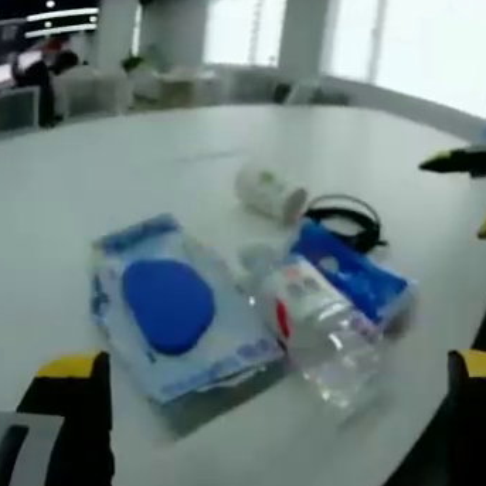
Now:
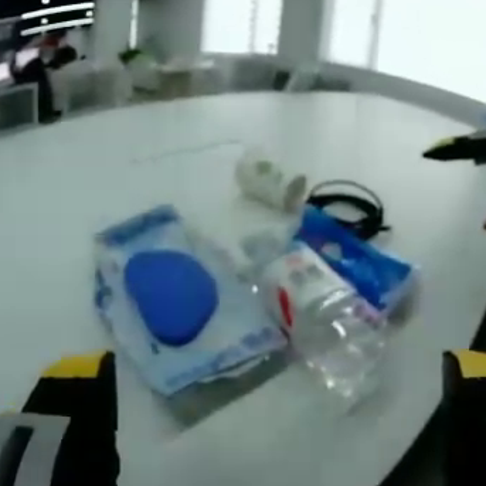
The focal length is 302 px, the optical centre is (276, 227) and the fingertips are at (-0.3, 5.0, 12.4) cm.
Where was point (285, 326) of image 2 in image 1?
[282, 338]
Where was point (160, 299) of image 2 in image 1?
[157, 308]
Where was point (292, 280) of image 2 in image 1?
[290, 292]
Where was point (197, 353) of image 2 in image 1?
[194, 362]
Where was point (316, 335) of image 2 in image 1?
[313, 347]
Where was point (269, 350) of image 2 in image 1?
[266, 361]
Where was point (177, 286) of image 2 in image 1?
[175, 296]
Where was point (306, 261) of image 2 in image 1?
[304, 274]
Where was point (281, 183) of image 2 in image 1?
[281, 194]
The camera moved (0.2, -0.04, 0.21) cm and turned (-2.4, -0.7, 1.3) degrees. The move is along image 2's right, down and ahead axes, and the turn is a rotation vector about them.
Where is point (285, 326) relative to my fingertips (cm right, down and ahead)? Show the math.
Same point in image 1: (282, 338)
Lens distortion: small
Without the rotation = (282, 338) rotated by (2.4, 0.7, -1.3) degrees = (288, 324)
Parallax in x = 288 - 285 = 3 px, too small to triangulate
Depth ~ 21.1 cm
Right of the camera ~ 0.6 cm
Down from the camera ~ 7.2 cm
Offset = (right, down, depth) - fingertips = (0.6, 7.2, 21.1) - (-0.3, 5.0, 12.4) = (0.9, 2.2, 8.7) cm
If I closed now, would that point be between the fingertips? no
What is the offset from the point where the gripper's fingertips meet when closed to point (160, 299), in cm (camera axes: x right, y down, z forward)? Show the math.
Same point in image 1: (157, 308)
Lens distortion: too large to triangulate
Depth ~ 23.1 cm
Right of the camera ~ -9.6 cm
Down from the camera ~ 6.0 cm
Offset = (right, down, depth) - fingertips = (-9.6, 6.0, 23.1) - (-0.3, 5.0, 12.4) = (-9.3, 1.0, 10.7) cm
If I closed now, would that point be between the fingertips? no
